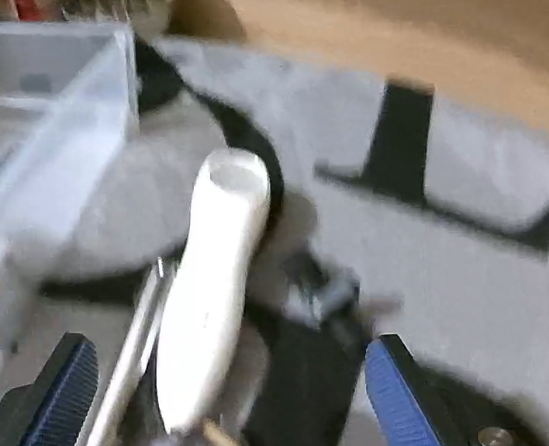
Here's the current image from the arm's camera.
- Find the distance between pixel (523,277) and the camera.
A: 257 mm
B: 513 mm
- A
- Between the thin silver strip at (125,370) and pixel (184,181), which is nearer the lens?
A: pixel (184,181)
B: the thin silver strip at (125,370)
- B
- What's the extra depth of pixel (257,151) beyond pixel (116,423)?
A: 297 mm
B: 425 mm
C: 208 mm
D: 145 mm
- D
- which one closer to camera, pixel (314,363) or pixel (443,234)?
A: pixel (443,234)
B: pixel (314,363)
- B
